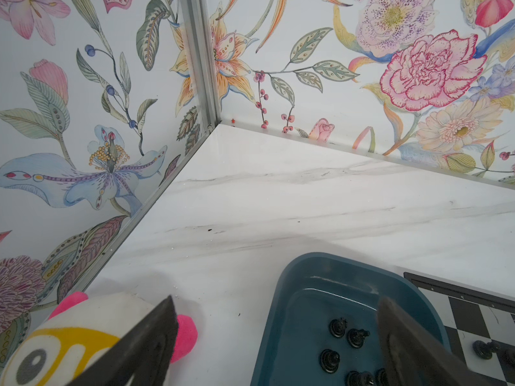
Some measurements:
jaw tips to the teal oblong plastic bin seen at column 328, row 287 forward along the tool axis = 131 mm.
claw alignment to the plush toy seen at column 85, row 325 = 155 mm left, then 86 mm down.
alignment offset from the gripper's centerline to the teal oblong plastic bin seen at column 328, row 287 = 68 mm right, then 141 mm down.
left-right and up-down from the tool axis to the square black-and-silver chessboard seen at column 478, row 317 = 242 mm right, then 156 mm down.
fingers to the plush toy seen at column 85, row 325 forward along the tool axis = 52 mm.
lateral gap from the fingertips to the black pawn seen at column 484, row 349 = 223 mm right.
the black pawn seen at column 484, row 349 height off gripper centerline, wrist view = 159 mm down.
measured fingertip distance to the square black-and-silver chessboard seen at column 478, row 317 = 305 mm.
